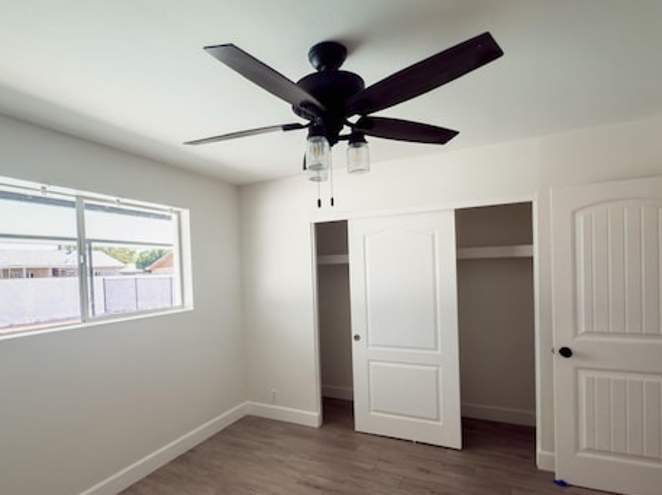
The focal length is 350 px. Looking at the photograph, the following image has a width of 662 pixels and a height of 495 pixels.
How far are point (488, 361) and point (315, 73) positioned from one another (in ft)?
10.7

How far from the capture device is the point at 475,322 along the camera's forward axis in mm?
3722

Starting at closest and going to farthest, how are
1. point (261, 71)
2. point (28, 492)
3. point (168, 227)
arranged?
point (261, 71)
point (28, 492)
point (168, 227)

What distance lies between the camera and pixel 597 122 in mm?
2628

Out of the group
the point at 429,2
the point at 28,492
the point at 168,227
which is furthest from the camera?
the point at 168,227

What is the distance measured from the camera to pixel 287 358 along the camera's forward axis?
140 inches

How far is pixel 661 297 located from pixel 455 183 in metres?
1.50

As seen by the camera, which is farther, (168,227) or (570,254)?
(168,227)

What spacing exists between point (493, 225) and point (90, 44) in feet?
11.4

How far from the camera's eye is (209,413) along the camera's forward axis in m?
3.16

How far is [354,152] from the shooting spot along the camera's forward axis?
1.66 meters

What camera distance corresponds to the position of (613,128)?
269 centimetres

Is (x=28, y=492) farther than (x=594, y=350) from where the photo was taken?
No

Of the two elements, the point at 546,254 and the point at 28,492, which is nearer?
the point at 28,492

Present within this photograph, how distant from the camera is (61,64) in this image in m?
1.53

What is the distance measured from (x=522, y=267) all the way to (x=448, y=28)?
2692mm

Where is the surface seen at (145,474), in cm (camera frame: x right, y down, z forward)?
(-143, 175, 245)

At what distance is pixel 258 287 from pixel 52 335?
195cm

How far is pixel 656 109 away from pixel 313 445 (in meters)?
3.40

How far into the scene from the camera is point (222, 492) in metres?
2.27

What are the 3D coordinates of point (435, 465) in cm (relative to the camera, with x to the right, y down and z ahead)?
(80, 172, 271)

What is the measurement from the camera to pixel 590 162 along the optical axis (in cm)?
273

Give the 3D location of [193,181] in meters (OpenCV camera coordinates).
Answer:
(-1.29, -0.59, 3.24)
